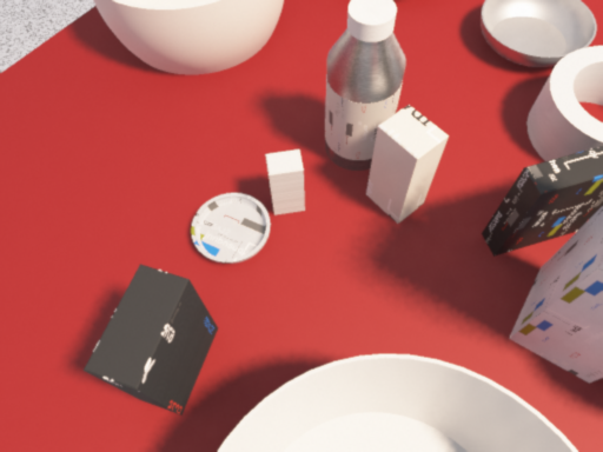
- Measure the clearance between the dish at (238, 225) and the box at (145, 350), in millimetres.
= 45
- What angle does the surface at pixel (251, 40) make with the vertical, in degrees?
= 15
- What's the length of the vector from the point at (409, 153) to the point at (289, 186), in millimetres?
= 92
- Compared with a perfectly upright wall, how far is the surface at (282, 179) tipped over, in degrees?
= 1
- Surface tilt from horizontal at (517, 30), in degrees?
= 0
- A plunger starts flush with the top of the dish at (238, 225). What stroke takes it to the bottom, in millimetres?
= 8
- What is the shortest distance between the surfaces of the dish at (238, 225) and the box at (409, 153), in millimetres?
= 83
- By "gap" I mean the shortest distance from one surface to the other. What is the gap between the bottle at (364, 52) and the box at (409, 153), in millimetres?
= 16
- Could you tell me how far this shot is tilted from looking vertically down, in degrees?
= 29
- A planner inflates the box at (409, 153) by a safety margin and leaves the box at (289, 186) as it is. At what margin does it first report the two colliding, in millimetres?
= 52
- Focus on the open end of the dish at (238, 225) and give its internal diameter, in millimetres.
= 56
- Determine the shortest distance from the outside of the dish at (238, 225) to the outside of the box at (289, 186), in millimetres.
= 6
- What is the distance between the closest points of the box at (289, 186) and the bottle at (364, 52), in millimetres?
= 40
